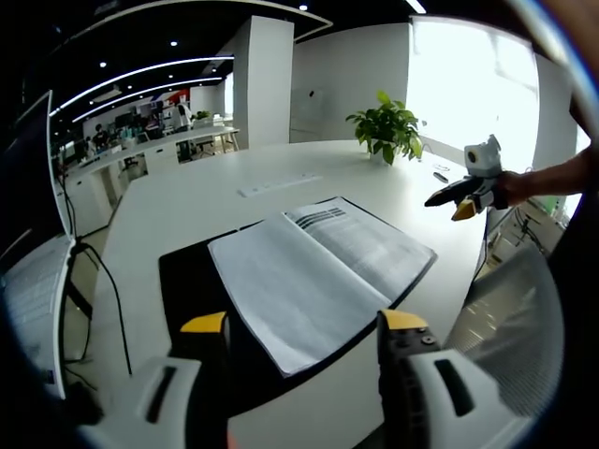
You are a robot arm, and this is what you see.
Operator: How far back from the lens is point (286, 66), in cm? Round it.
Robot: 228 cm.
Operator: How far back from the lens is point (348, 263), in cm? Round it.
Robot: 33 cm.
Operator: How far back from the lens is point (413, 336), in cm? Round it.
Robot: 7 cm.
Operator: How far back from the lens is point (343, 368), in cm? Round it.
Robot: 19 cm.
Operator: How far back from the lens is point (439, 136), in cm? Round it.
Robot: 180 cm.
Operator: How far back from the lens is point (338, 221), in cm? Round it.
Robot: 43 cm.
